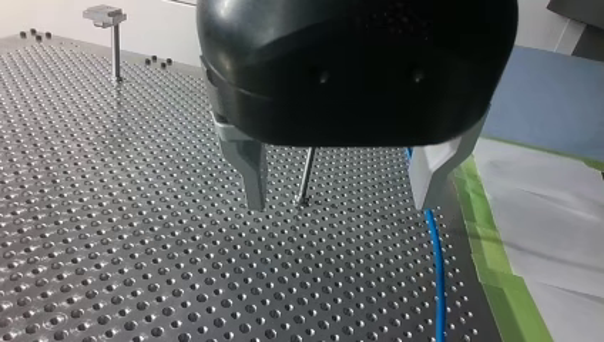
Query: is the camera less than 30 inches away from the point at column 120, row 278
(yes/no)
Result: Yes.
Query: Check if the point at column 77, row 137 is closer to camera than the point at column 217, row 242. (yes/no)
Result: No.
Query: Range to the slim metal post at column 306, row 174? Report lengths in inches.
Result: 19.0 inches.
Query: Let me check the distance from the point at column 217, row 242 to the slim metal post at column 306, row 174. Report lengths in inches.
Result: 5.1 inches.
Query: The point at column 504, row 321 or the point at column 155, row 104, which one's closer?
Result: The point at column 504, row 321.
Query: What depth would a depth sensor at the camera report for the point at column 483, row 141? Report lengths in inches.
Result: 31.3 inches.
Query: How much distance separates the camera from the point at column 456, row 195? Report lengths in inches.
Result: 23.0 inches.
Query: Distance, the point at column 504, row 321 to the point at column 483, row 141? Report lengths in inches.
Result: 18.7 inches.
